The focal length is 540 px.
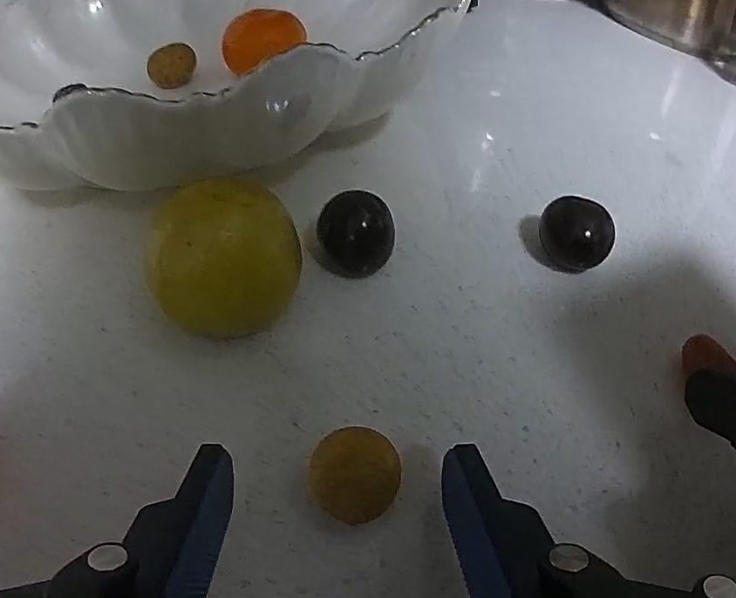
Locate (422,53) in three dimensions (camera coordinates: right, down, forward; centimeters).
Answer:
(2.2, -9.3, 18.8)

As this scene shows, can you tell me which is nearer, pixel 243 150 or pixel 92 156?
pixel 92 156

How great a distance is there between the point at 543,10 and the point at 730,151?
0.227 m

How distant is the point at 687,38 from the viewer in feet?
1.239

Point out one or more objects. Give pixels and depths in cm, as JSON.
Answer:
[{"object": "large yellow-green fruit", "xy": [223, 268], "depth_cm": 14.2}, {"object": "small yellow-brown fruit", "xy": [354, 475], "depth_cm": 11.8}, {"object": "small brown fruit", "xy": [171, 64], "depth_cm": 25.0}, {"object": "white scalloped bowl", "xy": [134, 138], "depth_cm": 14.8}]

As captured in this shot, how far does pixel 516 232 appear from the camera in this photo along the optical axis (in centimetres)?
20.2

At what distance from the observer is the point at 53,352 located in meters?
0.157

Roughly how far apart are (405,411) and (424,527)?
1.37 inches

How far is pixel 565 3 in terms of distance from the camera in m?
0.440

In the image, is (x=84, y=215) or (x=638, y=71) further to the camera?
(x=638, y=71)

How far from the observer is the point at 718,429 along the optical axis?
122 millimetres

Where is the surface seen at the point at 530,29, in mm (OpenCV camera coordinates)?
(130, -212, 372)

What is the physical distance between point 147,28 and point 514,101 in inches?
9.43

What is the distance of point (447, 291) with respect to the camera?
181 millimetres

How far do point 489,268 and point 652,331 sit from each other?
0.210 feet

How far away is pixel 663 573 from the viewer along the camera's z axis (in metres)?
0.116

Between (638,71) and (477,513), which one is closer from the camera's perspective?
(477,513)

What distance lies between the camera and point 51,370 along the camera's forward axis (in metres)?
0.153
